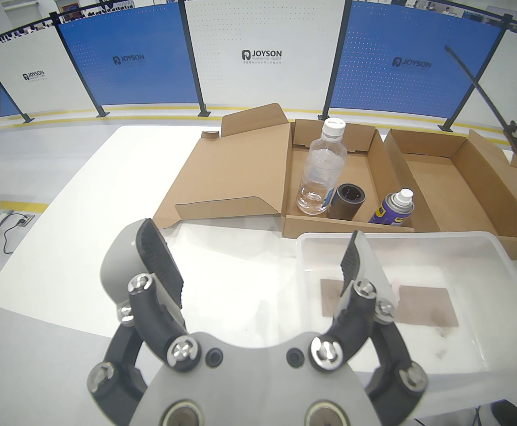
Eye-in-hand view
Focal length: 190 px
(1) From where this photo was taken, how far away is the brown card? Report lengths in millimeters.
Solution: 290
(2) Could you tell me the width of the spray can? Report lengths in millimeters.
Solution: 44
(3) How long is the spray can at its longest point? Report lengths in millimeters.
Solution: 63
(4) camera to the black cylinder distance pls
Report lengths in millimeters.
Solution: 331
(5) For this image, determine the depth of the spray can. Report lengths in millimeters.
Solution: 288
